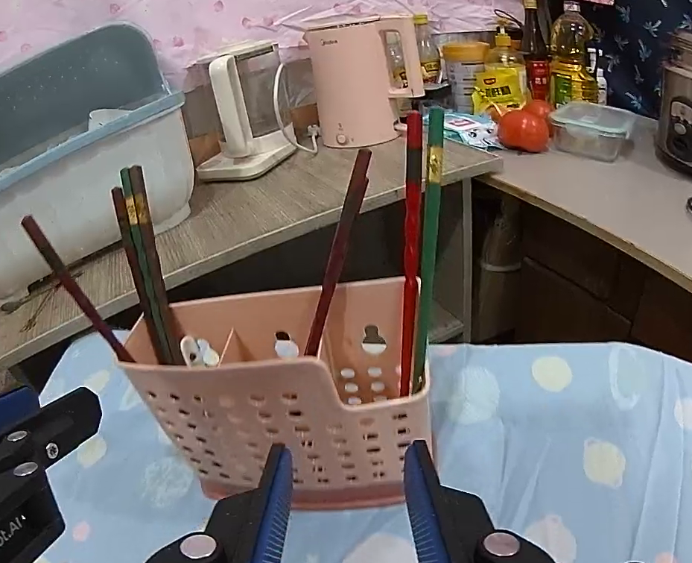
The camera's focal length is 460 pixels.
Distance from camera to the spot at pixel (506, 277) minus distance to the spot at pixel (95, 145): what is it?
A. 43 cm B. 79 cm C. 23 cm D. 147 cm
A

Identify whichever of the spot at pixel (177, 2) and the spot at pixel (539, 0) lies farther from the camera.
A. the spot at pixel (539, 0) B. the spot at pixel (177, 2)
A

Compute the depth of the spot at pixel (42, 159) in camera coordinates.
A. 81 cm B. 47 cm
B

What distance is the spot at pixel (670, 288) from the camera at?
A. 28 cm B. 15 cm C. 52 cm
C

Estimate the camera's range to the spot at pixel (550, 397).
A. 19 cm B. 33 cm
B

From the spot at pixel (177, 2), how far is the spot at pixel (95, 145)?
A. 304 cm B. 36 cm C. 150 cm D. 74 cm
B

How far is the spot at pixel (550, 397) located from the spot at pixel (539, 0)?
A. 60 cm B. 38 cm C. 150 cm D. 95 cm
D

